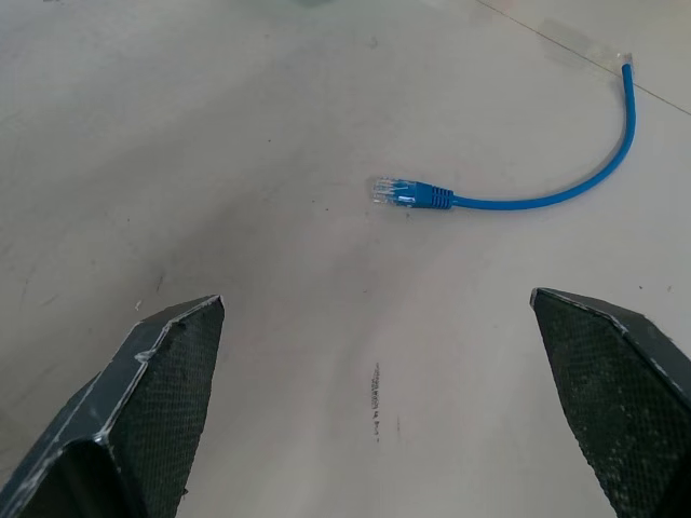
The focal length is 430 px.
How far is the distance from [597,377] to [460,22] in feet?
0.969

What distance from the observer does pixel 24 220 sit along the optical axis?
0.604 ft

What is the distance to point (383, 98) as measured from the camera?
0.250 m

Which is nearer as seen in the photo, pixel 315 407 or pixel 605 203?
pixel 315 407

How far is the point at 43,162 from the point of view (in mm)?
199

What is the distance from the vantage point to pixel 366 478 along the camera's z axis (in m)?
0.152

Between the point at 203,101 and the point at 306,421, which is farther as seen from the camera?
the point at 203,101

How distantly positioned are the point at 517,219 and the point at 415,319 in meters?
0.082

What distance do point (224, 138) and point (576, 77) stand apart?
24.4cm

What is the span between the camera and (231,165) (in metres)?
0.213

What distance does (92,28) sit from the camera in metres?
0.247

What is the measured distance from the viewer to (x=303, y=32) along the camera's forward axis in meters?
0.268

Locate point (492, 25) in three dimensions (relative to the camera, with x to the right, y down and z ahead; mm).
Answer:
(111, -169, 305)

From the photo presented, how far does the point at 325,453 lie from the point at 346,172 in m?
0.134

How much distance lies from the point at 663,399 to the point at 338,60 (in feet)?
0.819

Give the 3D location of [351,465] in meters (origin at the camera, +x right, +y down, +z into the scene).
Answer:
(0.004, 0.075, 0.154)

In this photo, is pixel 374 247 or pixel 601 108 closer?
pixel 374 247

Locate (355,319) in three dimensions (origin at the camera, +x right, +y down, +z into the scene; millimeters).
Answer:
(7, 26, 183)

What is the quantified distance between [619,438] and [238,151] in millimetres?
197

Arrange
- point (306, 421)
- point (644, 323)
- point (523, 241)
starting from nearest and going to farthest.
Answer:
point (644, 323) < point (306, 421) < point (523, 241)

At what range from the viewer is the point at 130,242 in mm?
186

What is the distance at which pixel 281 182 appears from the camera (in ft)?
0.695

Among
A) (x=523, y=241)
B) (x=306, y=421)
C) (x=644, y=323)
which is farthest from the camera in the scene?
(x=523, y=241)
